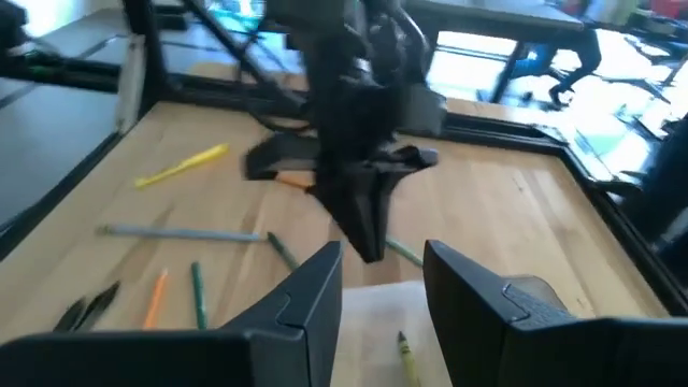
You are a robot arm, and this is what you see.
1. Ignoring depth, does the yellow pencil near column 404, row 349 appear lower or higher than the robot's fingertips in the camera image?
The yellow pencil near column 404, row 349 is lower in the camera image.
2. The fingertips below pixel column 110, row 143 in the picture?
Yes.
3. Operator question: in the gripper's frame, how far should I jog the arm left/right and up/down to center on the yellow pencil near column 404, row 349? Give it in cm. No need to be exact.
It's 4 centimetres to the right and 19 centimetres down.
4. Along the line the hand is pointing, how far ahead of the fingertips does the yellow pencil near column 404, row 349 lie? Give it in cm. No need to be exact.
Estimated 16 centimetres.
